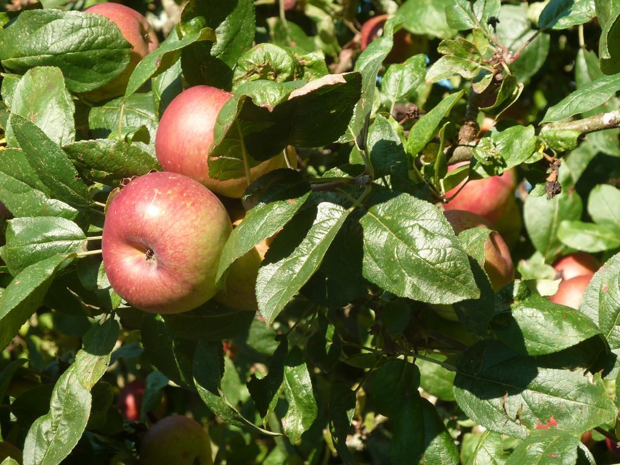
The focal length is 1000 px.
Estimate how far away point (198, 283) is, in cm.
51.5
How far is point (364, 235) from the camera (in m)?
0.522
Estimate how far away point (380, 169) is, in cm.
57.2
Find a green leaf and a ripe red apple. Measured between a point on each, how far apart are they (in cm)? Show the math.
Green leaf: pixel (280, 120), depth ≈ 50.5 cm
Ripe red apple: pixel (163, 243), depth ≈ 51.0 cm
Offset across the image ≈ 8.6 cm
Depth offset = 51.0 − 50.5 = 0.5 cm
Total distance = √(offset across the image² + depth offset²) = √(8.6² + 0.5²) = 8.6 cm
